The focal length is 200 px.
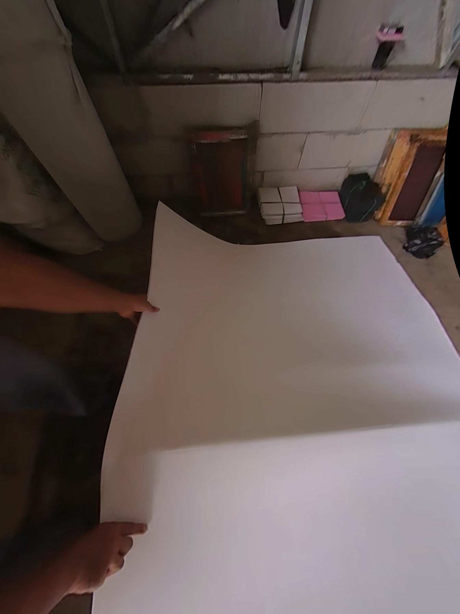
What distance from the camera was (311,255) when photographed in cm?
118.7

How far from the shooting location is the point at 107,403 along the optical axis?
79.1 centimetres

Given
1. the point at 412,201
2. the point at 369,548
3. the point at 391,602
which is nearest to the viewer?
the point at 391,602

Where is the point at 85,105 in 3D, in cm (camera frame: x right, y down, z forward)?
(-55.5, -77.4, 77.3)

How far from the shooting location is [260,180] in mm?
1279

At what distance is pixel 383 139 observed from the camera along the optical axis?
1153 millimetres

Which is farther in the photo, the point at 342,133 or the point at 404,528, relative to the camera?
the point at 342,133

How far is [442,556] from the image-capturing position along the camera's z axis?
60.6 centimetres

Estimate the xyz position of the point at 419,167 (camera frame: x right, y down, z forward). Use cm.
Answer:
(104.7, -76.9, 111.4)

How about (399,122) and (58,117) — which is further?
(399,122)

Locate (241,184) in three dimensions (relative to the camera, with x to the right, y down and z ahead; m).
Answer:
(0.070, -0.768, 1.268)

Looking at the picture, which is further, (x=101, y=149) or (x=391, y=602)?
(x=101, y=149)

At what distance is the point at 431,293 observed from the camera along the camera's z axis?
112.5cm

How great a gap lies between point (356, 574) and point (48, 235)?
1822 mm

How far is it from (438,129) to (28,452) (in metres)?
2.348

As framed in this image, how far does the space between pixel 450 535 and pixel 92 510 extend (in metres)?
1.146

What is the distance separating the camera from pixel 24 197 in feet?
2.848

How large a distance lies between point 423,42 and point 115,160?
146.7 cm

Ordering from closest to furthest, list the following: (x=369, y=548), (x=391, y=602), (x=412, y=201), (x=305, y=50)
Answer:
(x=391, y=602) → (x=369, y=548) → (x=305, y=50) → (x=412, y=201)

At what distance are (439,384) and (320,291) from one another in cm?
59.1

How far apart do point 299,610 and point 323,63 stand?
6.714 feet

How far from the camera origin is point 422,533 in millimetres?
655

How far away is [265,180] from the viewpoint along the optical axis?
129.1 centimetres
